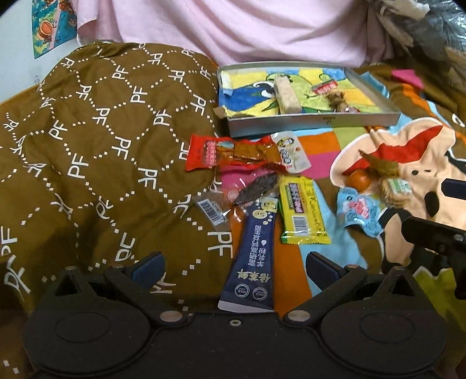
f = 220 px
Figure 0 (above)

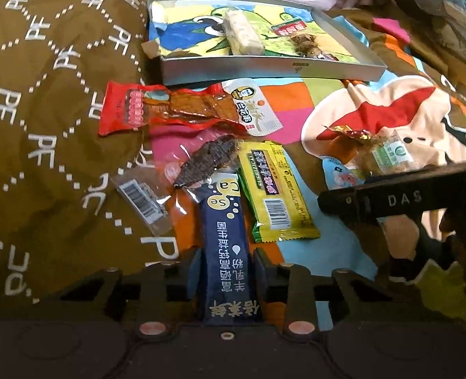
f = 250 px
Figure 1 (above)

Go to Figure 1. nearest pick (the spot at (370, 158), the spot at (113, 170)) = The spot at (113, 170)
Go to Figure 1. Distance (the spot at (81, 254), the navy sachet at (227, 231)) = 8.9 centimeters
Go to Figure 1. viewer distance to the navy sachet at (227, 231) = 15.2 centimeters
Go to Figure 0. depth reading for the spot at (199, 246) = 20.5 centimeters
